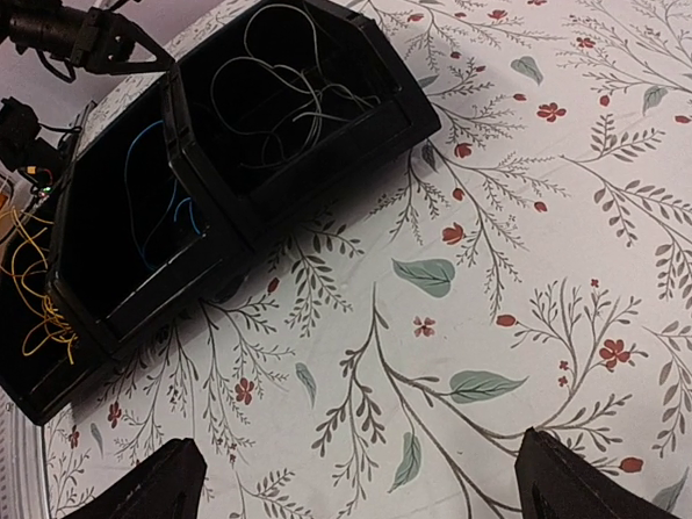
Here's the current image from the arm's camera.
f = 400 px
depth reading for the spot at [391, 217] (cm) ... 21.4
point-to-point distance the spot at [326, 434]–the spot at [245, 410] (cm) ... 5.0
est. distance the spot at [232, 449] to the spot at [315, 201] (cm) ... 13.8
the spot at [326, 434] camera range (cm) ... 17.3
